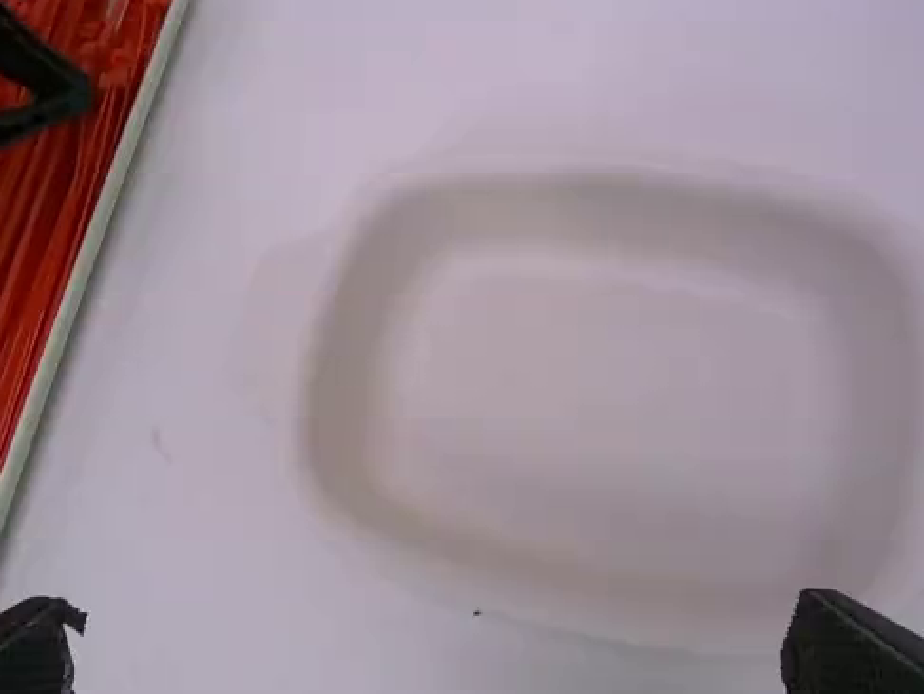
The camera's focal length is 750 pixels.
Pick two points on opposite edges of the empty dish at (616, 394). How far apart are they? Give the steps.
Actual span: about 18.2 cm
Edge pixels: (309, 355), (917, 428)
Span in the image = sqrt((917 - 309)^2 + (428 - 355)^2) = 612 px
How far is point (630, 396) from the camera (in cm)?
25.7
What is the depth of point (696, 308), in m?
0.26
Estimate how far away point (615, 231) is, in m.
0.26
